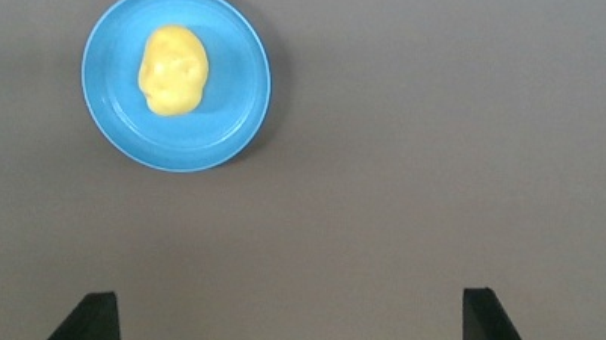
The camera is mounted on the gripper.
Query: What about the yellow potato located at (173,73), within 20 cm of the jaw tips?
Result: Nope
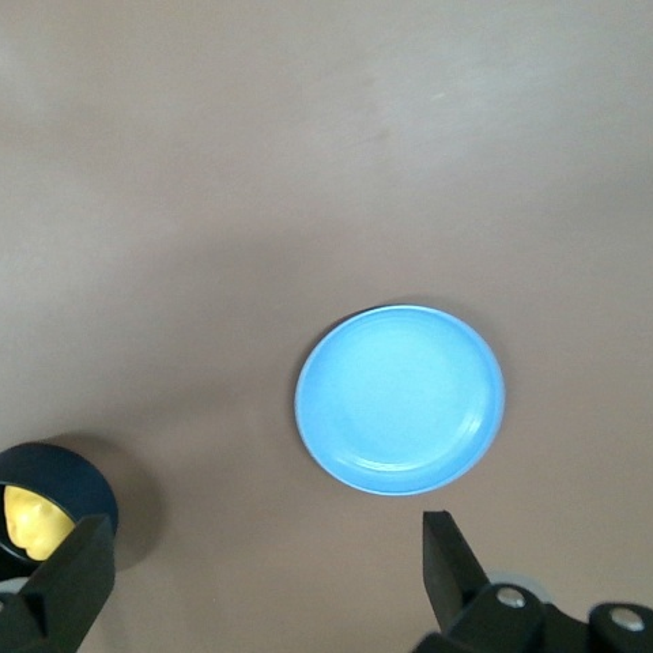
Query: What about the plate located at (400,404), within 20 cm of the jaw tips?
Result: Nope
